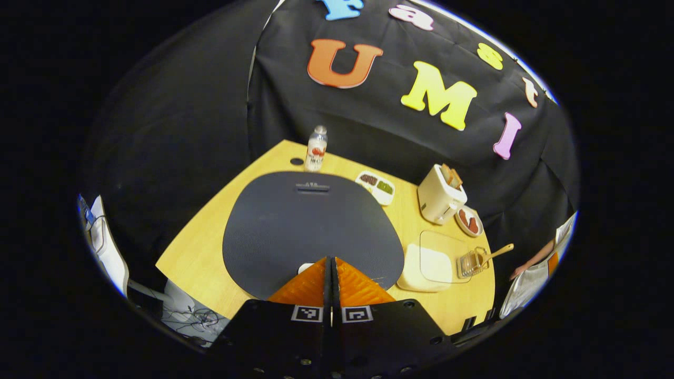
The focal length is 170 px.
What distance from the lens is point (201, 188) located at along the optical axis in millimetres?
662

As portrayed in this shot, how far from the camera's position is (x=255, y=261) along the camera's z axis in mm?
157

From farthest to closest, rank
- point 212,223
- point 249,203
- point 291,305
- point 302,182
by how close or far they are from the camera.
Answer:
1. point 212,223
2. point 302,182
3. point 249,203
4. point 291,305

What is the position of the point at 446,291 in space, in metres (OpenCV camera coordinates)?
(0.311, 0.322, 0.317)

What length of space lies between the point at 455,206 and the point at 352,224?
1.471 feet

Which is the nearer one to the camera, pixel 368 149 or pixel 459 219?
pixel 459 219

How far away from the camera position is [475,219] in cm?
60.8

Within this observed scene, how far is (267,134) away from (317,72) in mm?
426

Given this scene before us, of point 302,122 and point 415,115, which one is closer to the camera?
point 415,115

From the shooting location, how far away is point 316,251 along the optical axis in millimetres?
186

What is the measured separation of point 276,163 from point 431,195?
0.57 m

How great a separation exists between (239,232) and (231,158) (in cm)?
75.3

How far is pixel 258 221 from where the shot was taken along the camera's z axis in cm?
19.8

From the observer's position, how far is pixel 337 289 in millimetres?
94

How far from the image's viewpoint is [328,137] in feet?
2.42

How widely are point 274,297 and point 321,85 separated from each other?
2.540 feet

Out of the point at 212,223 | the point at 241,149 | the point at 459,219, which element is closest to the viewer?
the point at 212,223

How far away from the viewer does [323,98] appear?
0.62m

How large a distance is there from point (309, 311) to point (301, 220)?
16.0 cm

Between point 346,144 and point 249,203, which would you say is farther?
point 346,144

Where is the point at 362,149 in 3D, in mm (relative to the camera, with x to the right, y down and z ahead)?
(121, -227, 754)

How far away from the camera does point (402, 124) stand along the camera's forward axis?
2.130ft

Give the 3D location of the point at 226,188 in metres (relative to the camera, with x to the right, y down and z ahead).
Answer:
(-0.325, -0.011, 0.419)
